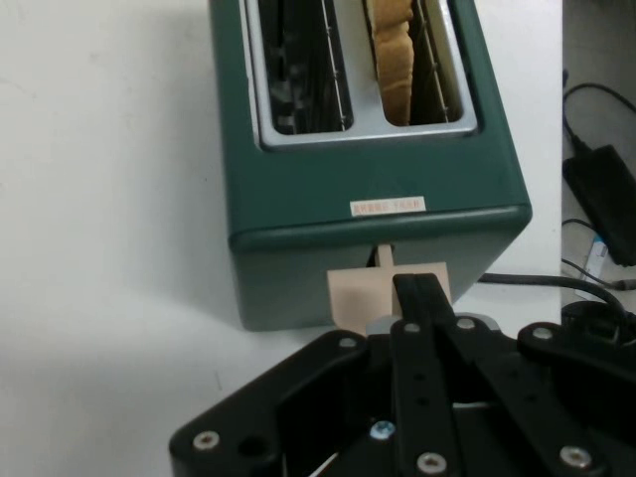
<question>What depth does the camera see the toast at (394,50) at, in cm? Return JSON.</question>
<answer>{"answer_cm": 25.1}</answer>
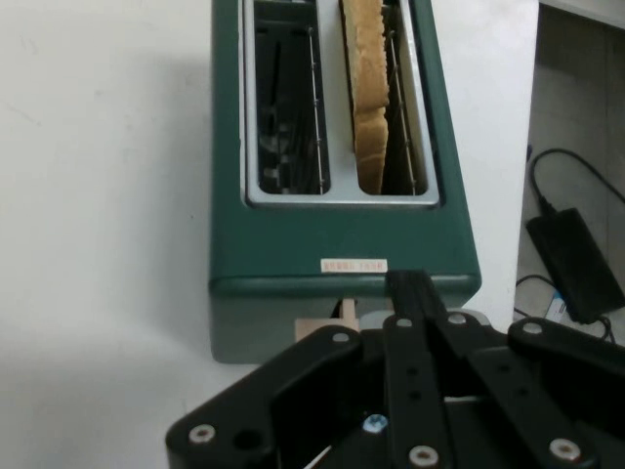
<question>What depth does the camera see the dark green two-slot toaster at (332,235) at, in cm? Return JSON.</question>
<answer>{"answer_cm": 26.7}</answer>
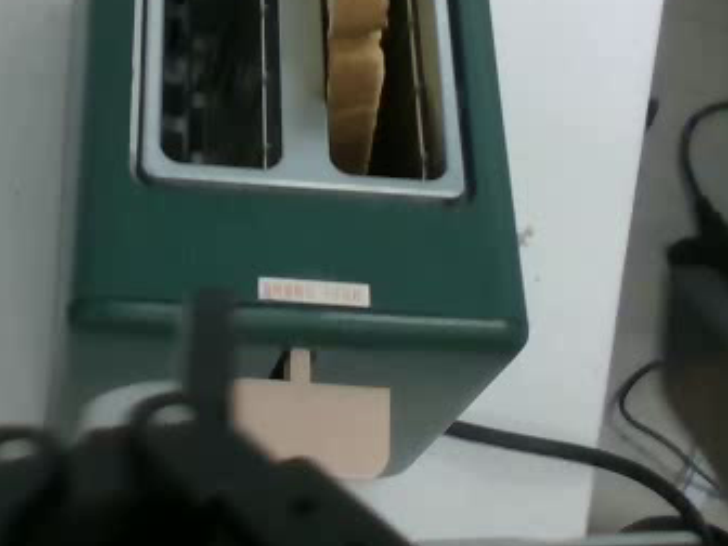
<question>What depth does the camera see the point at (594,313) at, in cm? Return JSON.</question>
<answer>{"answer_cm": 55.4}</answer>
